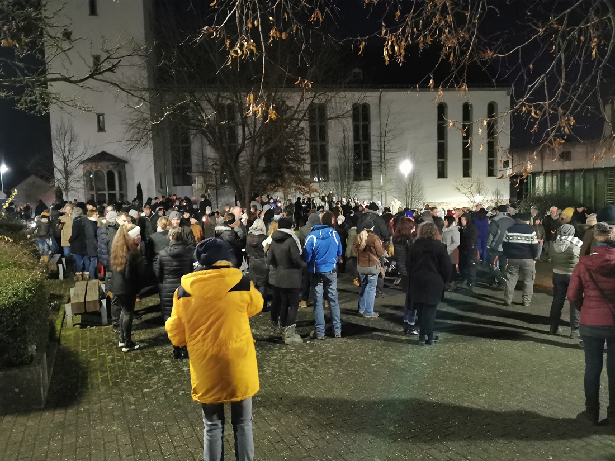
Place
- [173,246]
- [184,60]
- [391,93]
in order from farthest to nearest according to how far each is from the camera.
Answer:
[391,93] > [184,60] > [173,246]

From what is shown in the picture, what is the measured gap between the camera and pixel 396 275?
1288cm

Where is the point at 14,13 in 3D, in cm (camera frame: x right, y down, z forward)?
(-485, -360, 782)

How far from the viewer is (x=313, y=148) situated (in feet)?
135

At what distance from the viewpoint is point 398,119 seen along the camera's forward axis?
42688 mm

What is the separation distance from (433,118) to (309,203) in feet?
70.0

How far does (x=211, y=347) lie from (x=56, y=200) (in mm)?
34256

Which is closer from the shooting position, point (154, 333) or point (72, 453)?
point (72, 453)

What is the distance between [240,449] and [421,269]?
4204 millimetres

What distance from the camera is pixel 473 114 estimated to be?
42875 millimetres

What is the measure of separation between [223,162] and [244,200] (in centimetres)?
240

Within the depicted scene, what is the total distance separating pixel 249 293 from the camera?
149 inches

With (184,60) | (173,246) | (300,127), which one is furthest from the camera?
(300,127)

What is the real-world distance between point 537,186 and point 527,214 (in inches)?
954

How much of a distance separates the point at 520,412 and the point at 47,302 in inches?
253

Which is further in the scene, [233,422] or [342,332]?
[342,332]

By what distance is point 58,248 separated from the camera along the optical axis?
15703 millimetres

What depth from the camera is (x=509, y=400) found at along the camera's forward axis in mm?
5188

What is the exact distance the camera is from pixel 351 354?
6.83 meters

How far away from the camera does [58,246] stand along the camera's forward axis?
51.1 ft

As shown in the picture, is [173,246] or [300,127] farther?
[300,127]

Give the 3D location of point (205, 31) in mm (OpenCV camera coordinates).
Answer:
(-1207, -2354, 5590)

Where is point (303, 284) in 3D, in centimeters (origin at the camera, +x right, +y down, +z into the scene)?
(-9, 114, 1001)
